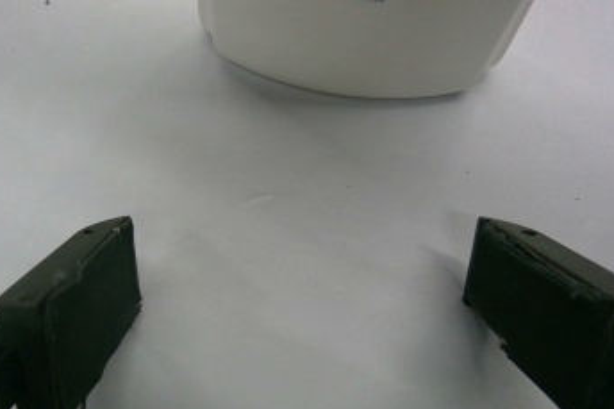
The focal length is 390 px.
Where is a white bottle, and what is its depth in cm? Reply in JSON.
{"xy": [361, 49], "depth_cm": 11.0}
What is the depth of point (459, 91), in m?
0.126
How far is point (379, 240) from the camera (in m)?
0.107
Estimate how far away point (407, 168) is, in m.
0.118
